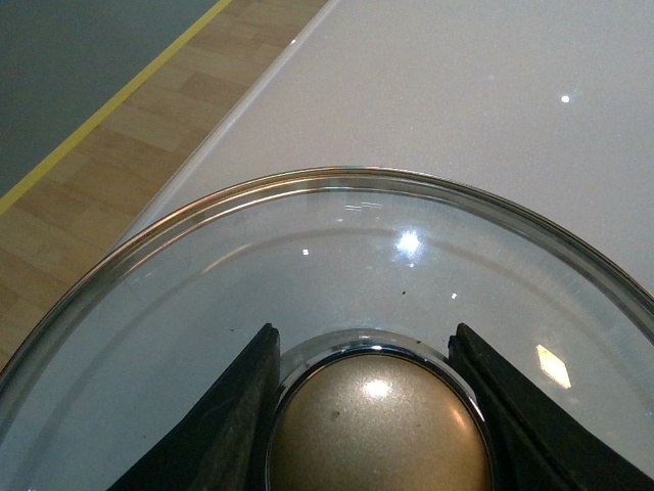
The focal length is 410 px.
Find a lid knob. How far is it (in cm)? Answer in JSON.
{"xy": [378, 435], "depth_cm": 7.5}
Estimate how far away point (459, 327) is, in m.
0.094
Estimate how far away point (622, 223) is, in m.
0.195
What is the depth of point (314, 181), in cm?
18.4
